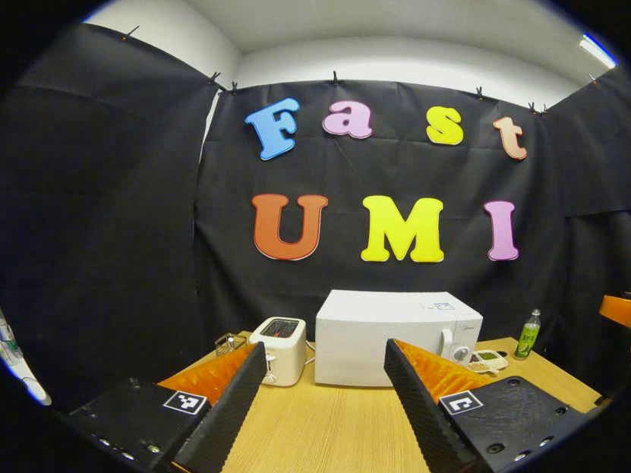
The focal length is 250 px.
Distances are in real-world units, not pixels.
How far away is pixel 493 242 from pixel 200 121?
1403 mm

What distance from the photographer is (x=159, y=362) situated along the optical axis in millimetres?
685

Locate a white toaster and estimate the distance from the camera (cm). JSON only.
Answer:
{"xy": [282, 350], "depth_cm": 49.5}

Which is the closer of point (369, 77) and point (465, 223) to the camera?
point (465, 223)

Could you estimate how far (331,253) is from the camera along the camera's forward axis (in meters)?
0.93

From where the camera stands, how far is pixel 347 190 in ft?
3.11

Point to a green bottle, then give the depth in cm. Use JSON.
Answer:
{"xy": [528, 335], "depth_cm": 46.3}

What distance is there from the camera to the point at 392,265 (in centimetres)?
89.5

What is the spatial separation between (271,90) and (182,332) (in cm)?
132.3

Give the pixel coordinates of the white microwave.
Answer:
[395,335]

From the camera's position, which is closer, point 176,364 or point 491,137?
point 176,364

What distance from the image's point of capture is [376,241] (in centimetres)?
91.3

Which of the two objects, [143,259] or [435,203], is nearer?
[143,259]

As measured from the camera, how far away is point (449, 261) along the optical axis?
850 mm

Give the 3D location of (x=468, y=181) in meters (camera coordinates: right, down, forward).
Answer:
(0.647, -0.269, 0.862)

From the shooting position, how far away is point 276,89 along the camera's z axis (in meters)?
1.01

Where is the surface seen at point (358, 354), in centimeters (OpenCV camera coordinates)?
(9.3, 30.7, 48.8)

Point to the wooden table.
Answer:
[318,441]

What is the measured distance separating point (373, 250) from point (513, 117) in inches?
45.20

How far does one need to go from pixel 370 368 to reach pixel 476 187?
2.928 feet

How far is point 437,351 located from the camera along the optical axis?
0.45 m
